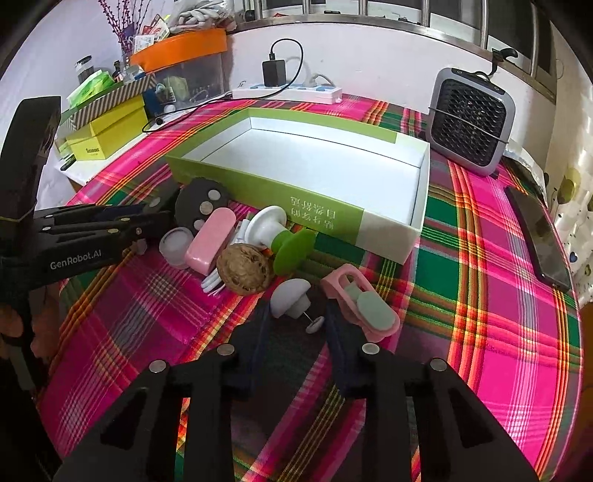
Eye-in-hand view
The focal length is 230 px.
Is the separation between point (x=228, y=384) and the camera under 160 millimetres?

Yes

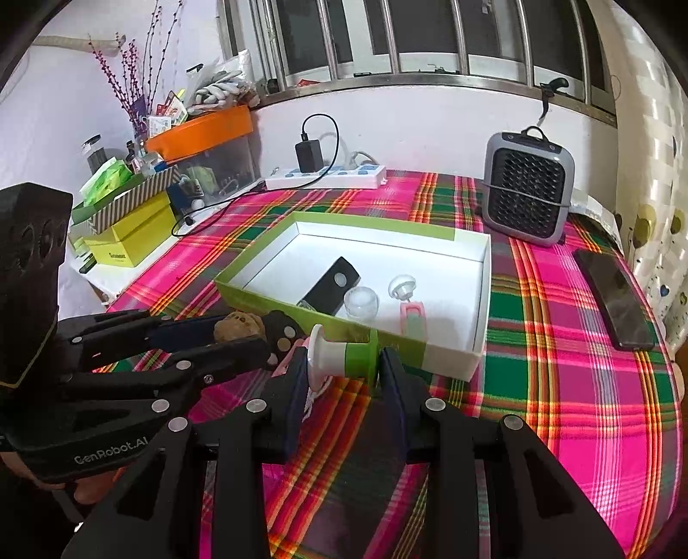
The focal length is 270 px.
Is the separation between point (x=484, y=185) and the camera under 100 millimetres?

No

